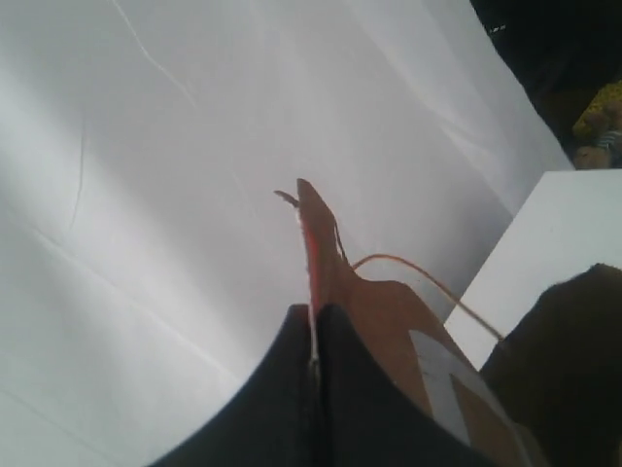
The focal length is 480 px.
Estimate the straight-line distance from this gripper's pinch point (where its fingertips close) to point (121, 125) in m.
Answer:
0.458

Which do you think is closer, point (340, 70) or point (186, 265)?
point (186, 265)

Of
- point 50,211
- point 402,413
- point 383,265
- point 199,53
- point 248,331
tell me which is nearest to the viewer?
point 402,413

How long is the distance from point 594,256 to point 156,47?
1.917 ft

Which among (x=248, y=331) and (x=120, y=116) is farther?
(x=248, y=331)

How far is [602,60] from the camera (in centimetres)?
221.8

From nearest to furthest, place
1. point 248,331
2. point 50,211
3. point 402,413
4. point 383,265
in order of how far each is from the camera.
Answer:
point 402,413, point 50,211, point 248,331, point 383,265

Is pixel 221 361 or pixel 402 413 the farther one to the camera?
pixel 221 361

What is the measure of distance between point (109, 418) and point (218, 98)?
383 mm

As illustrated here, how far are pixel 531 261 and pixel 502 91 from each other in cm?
29.8

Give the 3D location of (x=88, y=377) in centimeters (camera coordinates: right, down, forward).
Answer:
(-24.0, 18.1, 52.8)

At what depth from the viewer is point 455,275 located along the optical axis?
31.03 inches

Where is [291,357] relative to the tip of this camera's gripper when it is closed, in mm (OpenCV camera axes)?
(-5, -5, -30)

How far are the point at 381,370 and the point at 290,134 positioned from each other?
0.547 m

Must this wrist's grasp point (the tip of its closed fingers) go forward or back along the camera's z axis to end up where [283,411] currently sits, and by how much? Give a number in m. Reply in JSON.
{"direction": "back", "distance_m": 0.047}

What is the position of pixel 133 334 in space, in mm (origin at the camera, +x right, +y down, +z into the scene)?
(-199, 138, 545)

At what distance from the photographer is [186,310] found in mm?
569

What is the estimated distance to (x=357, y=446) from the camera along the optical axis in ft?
0.207

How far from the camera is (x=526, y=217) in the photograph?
0.752m

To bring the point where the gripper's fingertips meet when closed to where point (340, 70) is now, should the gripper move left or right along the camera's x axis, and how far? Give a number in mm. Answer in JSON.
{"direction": "right", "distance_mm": 40}

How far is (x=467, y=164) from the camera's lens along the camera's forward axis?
0.784 meters

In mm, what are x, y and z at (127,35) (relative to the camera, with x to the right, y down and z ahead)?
(-191, -186, 509)

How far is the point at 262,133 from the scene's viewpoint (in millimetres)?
597

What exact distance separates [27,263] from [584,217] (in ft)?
2.280

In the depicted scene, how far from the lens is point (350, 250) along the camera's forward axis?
0.683 metres

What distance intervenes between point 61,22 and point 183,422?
462 mm

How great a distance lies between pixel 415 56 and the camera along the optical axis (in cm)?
70.2
